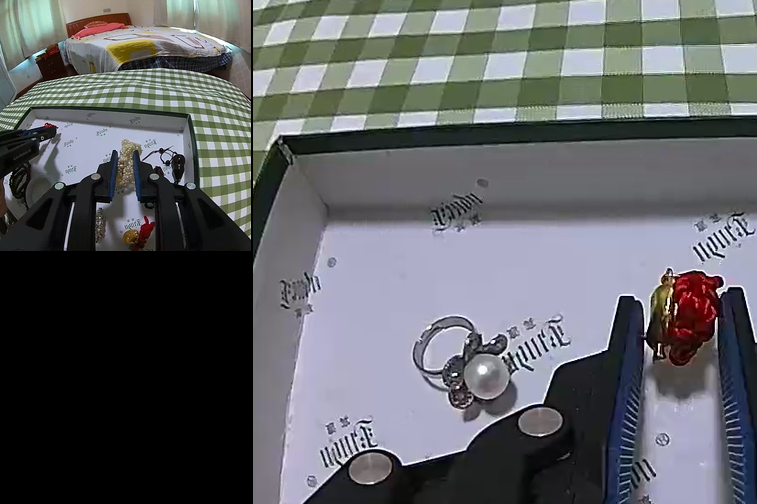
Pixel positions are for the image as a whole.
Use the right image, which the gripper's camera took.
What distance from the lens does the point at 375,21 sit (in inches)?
9.02

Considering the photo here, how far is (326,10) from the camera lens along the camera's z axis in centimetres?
23.8

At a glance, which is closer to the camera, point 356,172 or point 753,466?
point 753,466

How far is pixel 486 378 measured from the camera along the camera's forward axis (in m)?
0.134

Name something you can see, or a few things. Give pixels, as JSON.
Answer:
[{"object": "pearl ring", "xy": [469, 366]}]

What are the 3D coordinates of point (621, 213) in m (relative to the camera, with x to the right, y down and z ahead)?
(0.033, -0.011, 0.156)

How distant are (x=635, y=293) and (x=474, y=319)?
0.044 m

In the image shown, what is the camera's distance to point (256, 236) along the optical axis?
0.148 m

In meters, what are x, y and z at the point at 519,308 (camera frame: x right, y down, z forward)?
(0.004, 0.015, 0.152)

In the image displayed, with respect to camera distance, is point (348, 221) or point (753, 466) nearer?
point (753, 466)

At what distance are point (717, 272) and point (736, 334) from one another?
0.182ft

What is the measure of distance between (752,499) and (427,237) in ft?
0.407

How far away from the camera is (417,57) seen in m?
0.212

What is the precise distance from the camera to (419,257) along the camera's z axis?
16.6 centimetres

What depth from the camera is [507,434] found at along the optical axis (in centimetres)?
7.7

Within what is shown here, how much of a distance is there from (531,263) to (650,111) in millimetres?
67

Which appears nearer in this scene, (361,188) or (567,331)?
(567,331)

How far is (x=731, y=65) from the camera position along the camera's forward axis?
0.583 feet
